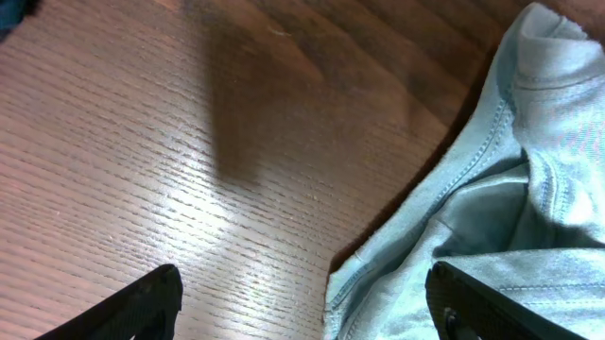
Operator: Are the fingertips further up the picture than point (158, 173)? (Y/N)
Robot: N.
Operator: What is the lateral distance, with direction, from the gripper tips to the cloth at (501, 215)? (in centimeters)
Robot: 9.3 cm right, more or less.
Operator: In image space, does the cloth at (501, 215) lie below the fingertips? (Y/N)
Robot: N.
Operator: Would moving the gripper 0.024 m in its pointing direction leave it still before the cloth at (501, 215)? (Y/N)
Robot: Y
